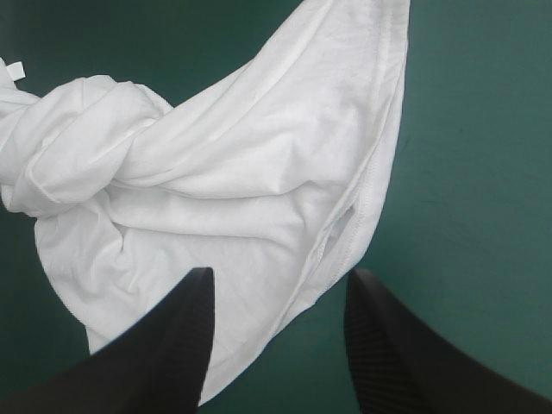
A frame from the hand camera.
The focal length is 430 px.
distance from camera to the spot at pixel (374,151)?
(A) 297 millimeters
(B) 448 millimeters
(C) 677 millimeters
A
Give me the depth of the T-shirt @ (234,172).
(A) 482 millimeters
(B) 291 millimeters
B
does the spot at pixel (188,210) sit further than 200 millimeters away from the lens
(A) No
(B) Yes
B
